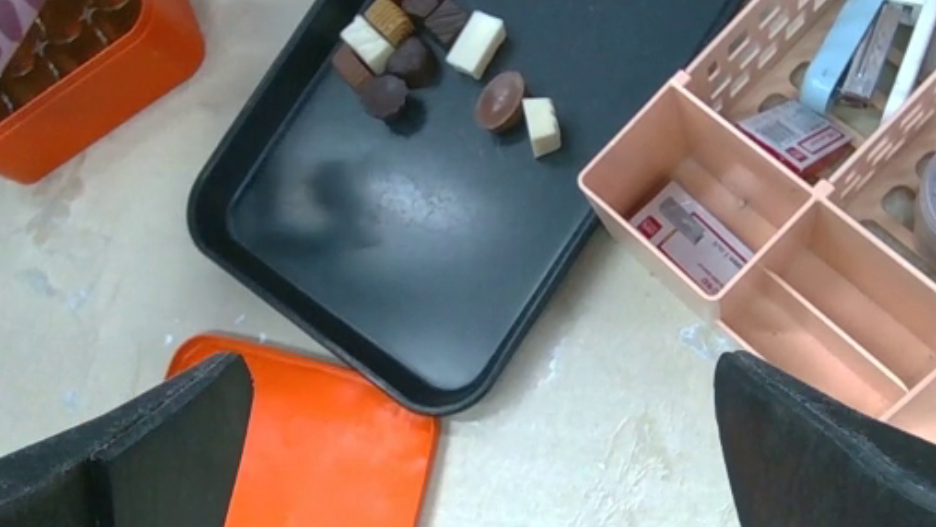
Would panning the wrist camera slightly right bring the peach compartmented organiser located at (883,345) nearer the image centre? Yes
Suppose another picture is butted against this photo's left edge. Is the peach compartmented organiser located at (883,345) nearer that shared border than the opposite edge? No
